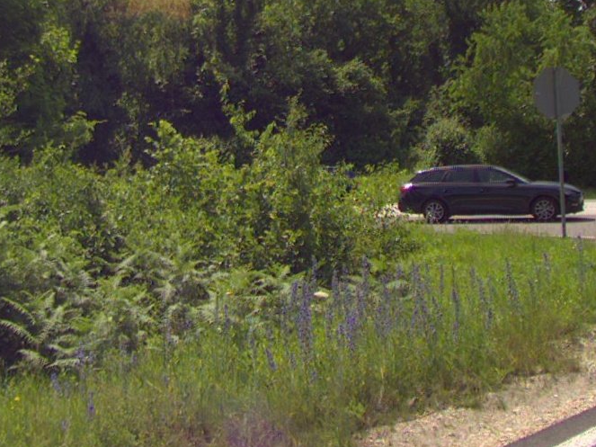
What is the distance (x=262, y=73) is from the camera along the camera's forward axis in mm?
44087

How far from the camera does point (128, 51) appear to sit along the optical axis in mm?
40539

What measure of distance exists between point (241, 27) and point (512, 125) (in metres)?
13.8

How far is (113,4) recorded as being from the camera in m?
39.7

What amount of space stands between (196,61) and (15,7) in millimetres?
34451

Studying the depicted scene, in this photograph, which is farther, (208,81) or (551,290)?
(208,81)

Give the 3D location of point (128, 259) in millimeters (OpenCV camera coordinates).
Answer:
(-1664, 354, 8716)

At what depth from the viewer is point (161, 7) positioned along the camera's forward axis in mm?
41990

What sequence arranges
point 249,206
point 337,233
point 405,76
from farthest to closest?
point 405,76
point 337,233
point 249,206

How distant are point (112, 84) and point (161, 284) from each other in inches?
1334

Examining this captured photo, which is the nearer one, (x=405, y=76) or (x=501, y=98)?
(x=501, y=98)

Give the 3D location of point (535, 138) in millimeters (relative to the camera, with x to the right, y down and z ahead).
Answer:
(10629, -3836, 43313)

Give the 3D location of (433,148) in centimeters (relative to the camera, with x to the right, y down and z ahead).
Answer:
(612, -341, 4316)

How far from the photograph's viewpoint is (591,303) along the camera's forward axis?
9079mm

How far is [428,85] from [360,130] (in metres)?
17.1

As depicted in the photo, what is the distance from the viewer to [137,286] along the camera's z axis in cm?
950

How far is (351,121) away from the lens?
156 ft

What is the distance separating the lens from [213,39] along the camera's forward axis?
4534 centimetres

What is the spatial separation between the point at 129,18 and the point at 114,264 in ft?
108

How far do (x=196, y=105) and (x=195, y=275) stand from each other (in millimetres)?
37230

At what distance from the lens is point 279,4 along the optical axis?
47631mm

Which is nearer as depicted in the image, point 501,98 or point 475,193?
point 475,193

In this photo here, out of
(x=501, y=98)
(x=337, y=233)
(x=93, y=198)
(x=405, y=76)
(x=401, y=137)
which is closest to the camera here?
(x=93, y=198)
